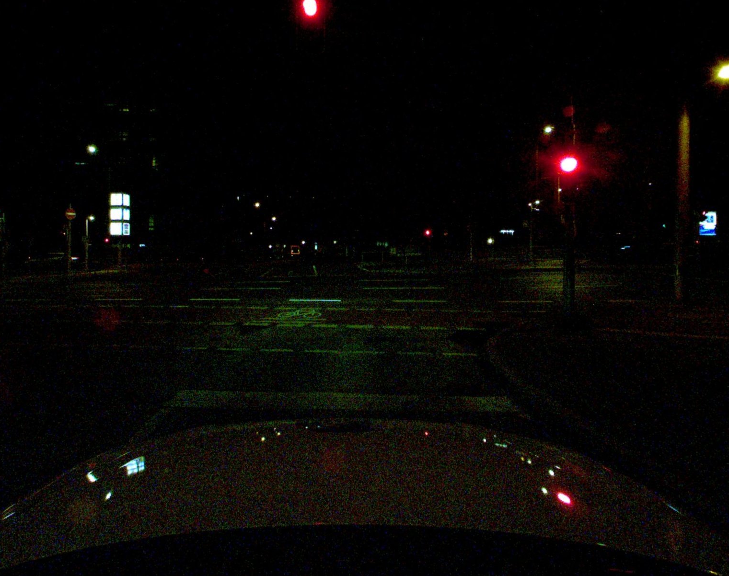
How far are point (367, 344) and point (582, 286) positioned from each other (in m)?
12.2

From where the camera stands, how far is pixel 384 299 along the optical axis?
13.7 meters

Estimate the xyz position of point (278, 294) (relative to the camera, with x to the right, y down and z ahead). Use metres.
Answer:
(-2.80, 0.22, 14.73)

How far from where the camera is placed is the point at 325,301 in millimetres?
13153

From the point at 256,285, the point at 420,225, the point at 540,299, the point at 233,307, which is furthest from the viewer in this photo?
the point at 420,225

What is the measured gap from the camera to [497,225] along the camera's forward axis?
2492 inches

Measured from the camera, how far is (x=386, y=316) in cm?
1050

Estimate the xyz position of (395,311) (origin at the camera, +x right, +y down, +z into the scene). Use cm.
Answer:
(68, 55, 1131)

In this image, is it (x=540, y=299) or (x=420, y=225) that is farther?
(x=420, y=225)

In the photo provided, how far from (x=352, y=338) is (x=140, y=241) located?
57801mm

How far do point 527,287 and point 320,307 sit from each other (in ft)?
28.4

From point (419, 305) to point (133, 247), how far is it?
4954 cm

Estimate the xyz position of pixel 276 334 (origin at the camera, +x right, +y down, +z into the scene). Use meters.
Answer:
(-1.57, 0.80, 8.17)

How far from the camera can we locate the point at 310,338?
7977mm

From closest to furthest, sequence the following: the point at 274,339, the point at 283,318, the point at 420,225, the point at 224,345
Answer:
the point at 224,345, the point at 274,339, the point at 283,318, the point at 420,225

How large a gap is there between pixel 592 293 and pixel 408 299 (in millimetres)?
6123

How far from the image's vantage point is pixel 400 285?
58.8 ft

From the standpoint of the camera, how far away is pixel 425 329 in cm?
895

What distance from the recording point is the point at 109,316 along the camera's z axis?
1010 cm

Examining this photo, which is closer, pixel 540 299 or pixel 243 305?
pixel 243 305

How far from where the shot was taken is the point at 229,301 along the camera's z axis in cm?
1297

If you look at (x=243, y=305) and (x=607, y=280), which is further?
(x=607, y=280)

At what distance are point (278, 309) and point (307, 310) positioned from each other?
0.73 meters
